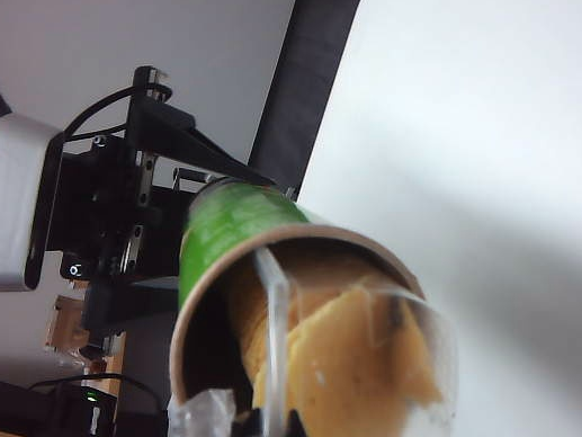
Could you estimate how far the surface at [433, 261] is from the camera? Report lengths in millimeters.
The surface at [433, 261] sits about 344 mm away.
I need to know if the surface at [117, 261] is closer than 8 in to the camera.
No
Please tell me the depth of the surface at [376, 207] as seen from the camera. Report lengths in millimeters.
Approximately 440 mm.
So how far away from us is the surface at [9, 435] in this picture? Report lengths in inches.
I'd say 22.6 in.
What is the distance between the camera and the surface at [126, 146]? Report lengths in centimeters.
I'd say 31.2 cm.
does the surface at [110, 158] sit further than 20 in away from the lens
No
